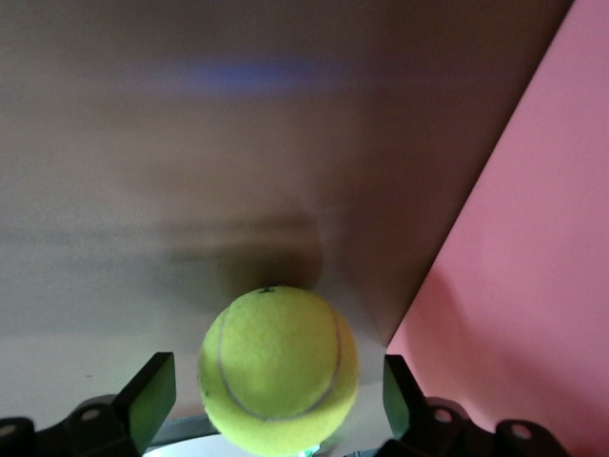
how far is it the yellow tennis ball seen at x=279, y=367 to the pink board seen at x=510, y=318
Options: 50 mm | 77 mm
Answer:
77 mm
